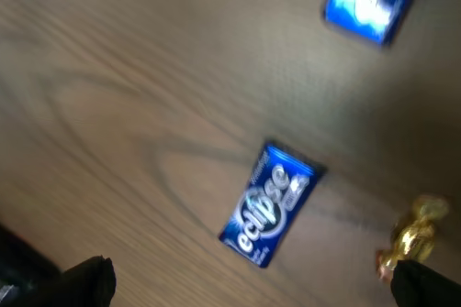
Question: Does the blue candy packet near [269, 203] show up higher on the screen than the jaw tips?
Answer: Yes.

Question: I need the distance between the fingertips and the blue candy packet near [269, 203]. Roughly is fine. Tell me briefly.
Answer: 83 mm in a straight line.

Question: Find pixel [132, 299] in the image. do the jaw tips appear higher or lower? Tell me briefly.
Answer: In the image, the jaw tips appear higher than pixel [132, 299].

